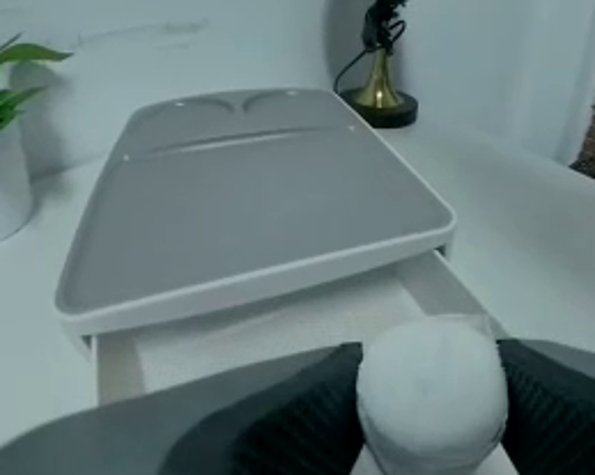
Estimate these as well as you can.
which one closer to camera, the spot at pixel 488,260 or the spot at pixel 315,331? Answer: the spot at pixel 315,331
How far into the scene is the drawer located at 246,322, counting from the camera? [centimeters] Answer: 21.0 centimetres
